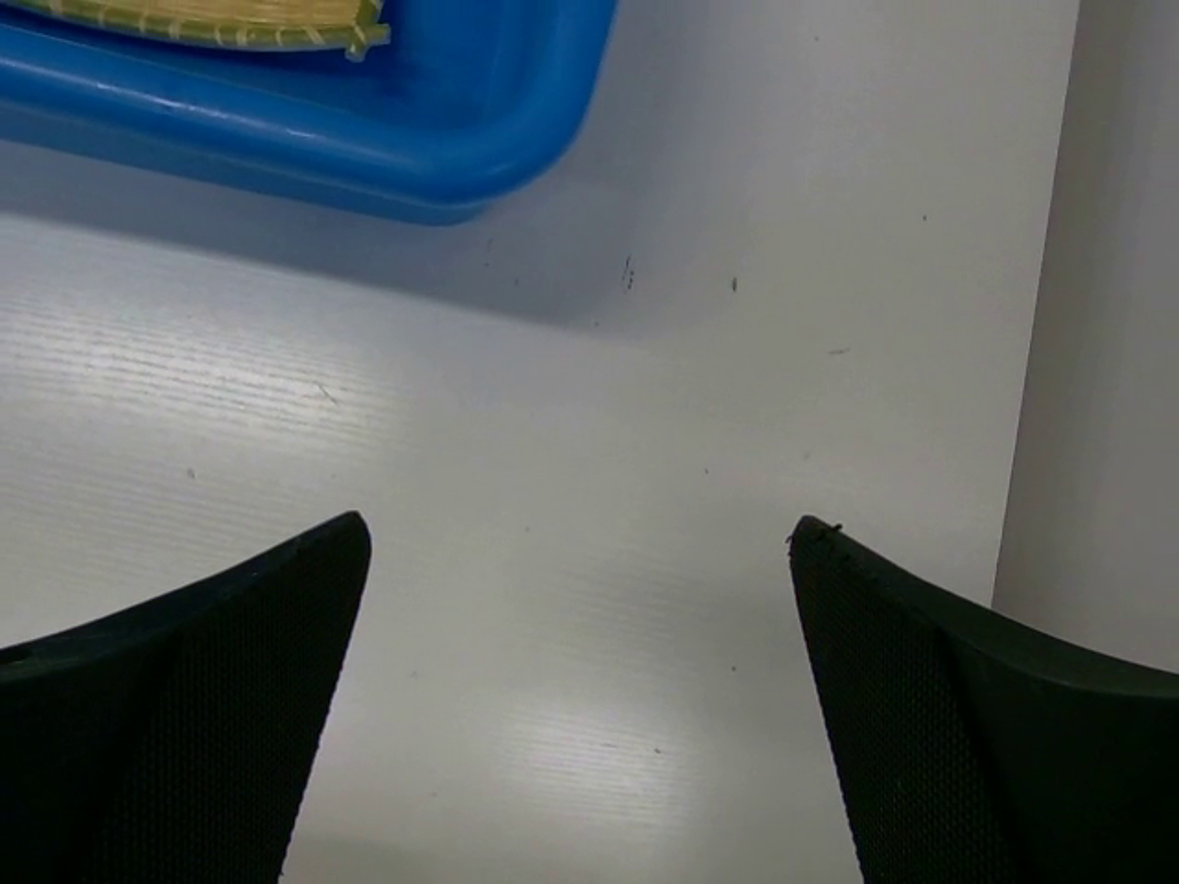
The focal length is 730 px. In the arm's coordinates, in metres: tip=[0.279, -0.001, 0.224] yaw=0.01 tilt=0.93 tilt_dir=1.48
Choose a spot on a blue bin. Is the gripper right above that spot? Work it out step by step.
Blue bin: at (341, 148)
Where the gripper would land: (535, 498)
Offset right in the image ≈ -0.064 m
Offset up in the image ≈ 0.107 m
Image right, in the arm's axes = (cos(yaw), sin(yaw)) = (cos(0.01), sin(0.01)) = (1.000, 0.010)
Image up, in the arm's axes = (-sin(yaw), cos(yaw)) = (-0.010, 1.000)
Move = offset right × image right + offset up × image up = -0.064 × (1.000, 0.010) + 0.107 × (-0.010, 1.000) = (-0.065, 0.106) m
Goal = tip + move = (0.279, -0.001) + (-0.065, 0.106) = (0.214, 0.105) m
Length of the move = √((-0.065)² + 0.106²) = 0.124 m
Lined up (within 0.02 m)? 0.124 ≥ 0.02, so no
